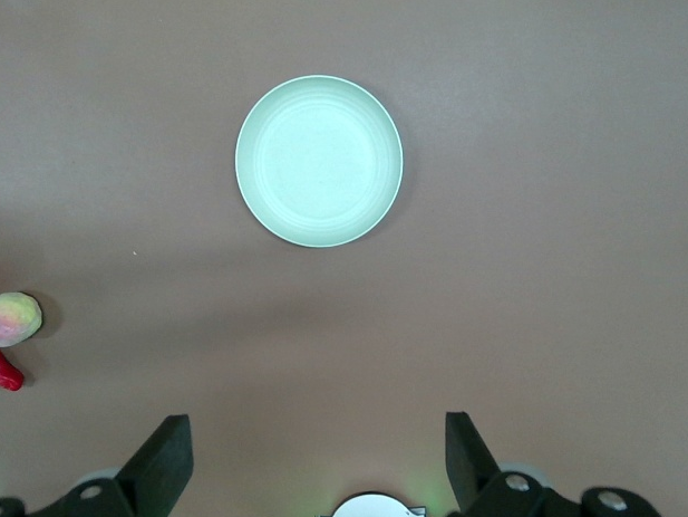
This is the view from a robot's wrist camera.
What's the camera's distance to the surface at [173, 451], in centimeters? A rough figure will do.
It's about 13 cm away.
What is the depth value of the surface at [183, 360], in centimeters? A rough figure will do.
67 cm.
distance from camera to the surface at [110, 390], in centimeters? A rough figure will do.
69 cm, roughly.
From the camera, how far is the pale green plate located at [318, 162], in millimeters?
Roughly 599 mm from the viewpoint.
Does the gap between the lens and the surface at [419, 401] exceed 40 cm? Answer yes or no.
Yes
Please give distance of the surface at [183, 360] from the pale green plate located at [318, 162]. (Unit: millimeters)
It comes to 369 mm.
